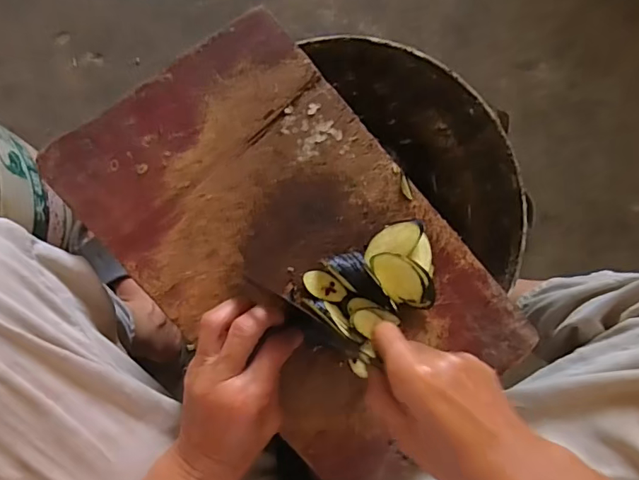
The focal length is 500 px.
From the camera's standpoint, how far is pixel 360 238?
1.312 feet

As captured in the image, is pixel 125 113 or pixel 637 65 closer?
pixel 125 113

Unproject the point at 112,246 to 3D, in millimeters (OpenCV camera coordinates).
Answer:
(-154, 6, 366)

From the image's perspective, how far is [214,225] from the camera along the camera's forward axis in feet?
1.255

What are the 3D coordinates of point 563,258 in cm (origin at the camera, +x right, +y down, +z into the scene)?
(37.8, 3.3, 79.4)

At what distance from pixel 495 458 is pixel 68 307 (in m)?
0.295

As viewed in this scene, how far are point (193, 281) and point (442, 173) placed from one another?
291 mm

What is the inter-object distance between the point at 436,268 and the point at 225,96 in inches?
8.37

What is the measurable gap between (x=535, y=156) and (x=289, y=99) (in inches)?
20.68

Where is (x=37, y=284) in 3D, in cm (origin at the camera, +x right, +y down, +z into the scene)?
(-18.7, 3.1, 32.3)

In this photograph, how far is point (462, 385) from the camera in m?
0.288

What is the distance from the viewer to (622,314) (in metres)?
0.461

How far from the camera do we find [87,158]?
1.212 ft

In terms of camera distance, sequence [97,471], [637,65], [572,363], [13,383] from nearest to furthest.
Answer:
[13,383] < [97,471] < [572,363] < [637,65]

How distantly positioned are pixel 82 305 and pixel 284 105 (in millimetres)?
221

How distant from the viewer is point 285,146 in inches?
15.56

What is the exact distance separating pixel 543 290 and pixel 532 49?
1.321 feet

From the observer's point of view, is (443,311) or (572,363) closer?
(443,311)

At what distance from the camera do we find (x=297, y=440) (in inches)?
15.02

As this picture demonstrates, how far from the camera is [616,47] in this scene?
813 mm

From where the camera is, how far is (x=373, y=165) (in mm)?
406

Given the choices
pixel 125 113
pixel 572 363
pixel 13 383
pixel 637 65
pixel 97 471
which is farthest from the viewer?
pixel 637 65

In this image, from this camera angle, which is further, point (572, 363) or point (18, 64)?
point (18, 64)
